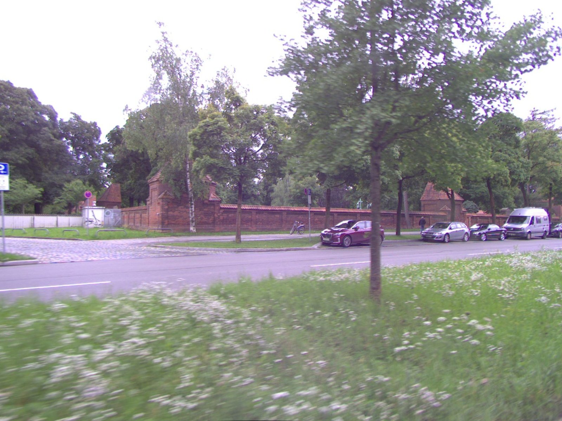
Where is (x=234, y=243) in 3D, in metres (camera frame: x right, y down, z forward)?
(-2.50, 1.67, 18.14)

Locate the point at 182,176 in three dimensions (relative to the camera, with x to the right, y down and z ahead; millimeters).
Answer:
(-7061, -2293, 24285)

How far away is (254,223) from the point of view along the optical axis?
96.6 ft

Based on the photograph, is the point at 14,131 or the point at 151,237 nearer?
the point at 151,237

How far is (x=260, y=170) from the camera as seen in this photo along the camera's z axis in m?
20.2

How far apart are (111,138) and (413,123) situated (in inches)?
2291

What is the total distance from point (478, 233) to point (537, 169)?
14.9 meters

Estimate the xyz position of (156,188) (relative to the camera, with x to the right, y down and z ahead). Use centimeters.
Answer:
(-932, -158, 2537)

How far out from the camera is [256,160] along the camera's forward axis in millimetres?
21083

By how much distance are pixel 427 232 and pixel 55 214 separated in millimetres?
39476

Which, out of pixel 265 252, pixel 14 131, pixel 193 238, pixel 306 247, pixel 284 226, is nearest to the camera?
pixel 265 252

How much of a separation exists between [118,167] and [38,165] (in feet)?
46.3

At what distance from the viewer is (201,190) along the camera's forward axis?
24.1m

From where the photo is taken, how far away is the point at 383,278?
6.15 meters

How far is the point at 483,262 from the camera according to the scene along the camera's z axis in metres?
8.46

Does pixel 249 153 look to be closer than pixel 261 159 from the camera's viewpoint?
Yes

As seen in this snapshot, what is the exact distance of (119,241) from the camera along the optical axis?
63.0ft

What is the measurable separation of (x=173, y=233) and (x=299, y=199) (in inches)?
838

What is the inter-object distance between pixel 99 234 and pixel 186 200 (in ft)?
21.9

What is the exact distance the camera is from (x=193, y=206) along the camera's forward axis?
26.2 meters

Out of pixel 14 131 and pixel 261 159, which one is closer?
pixel 261 159

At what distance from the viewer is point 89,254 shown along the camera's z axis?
14101mm

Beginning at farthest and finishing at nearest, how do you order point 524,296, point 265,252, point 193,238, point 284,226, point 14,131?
point 14,131
point 284,226
point 193,238
point 265,252
point 524,296
